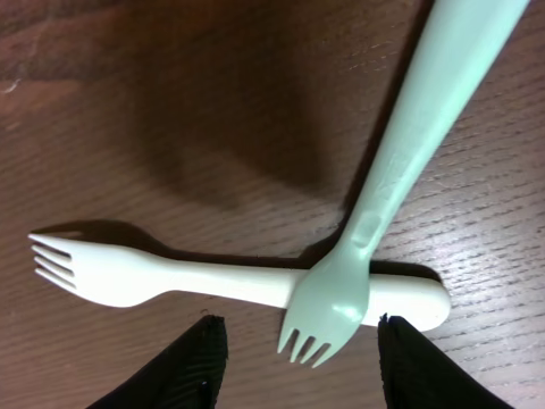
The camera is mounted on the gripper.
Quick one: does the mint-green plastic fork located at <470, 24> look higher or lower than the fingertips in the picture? The mint-green plastic fork located at <470, 24> is higher in the picture.
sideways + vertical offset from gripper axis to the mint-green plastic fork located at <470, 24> The gripper should go 4.8 cm to the right and 7.2 cm up.
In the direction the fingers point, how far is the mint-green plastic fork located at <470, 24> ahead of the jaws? Still 4.0 cm.
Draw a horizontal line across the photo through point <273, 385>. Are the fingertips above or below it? The fingertips appear above point <273, 385> in the photo.
